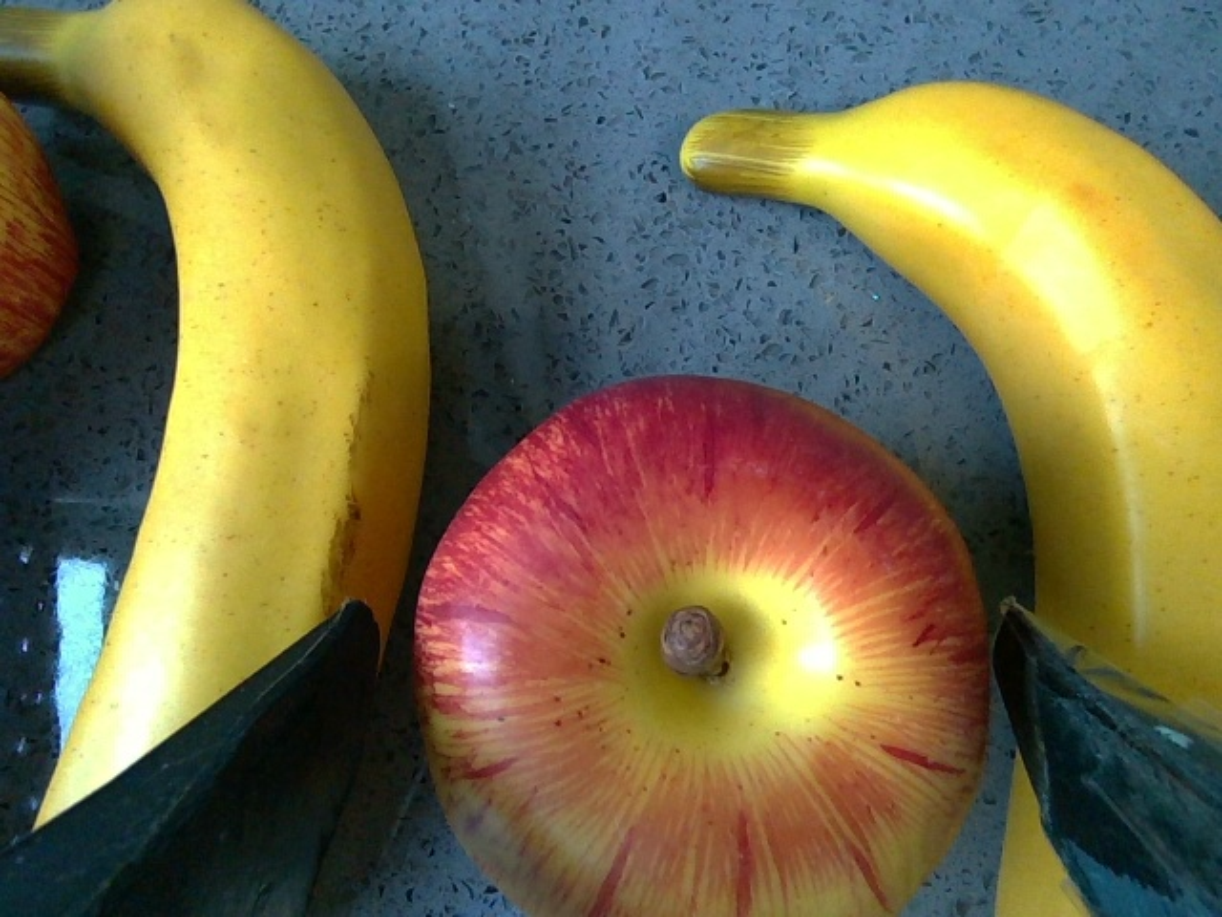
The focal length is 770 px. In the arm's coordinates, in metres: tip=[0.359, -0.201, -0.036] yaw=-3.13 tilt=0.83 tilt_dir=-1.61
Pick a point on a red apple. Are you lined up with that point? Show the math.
Red apple: pixel (703, 642)
Where the gripper would land if it went straight down: (675, 628)
Error right in the image ~ 0.000 m
Error up in the image ~ -0.004 m
Image right, in the arm's axes = (cos(yaw), sin(yaw)) = (cos(-3.13), sin(-3.13)) = (-1.000, -0.012)
Image up, in the arm's axes = (-sin(yaw), cos(yaw)) = (0.012, -1.000)
Move = error right * image right + error up * image up = 0.000 * (-1.000, -0.012) + (-0.004) * (0.012, -1.000) = (0.000, 0.004) m
Goal = tip + move = (0.359, -0.201) + (0.000, 0.004) = (0.359, -0.197) m
Length of the move = sqrt(0.000**2 + 0.004**2) = 0.004 m
Lined up (within 0.02 m)? 0.004 < 0.02, so yes
